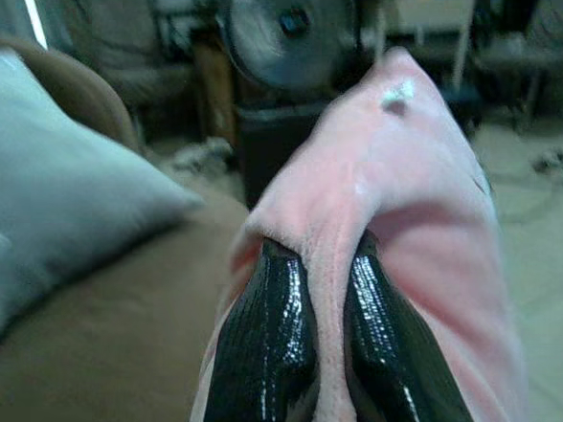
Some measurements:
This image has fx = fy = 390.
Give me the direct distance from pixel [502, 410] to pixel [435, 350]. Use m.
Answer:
0.068 m.
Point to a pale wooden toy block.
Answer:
No pale wooden toy block in view.
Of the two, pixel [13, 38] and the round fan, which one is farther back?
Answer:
The round fan.
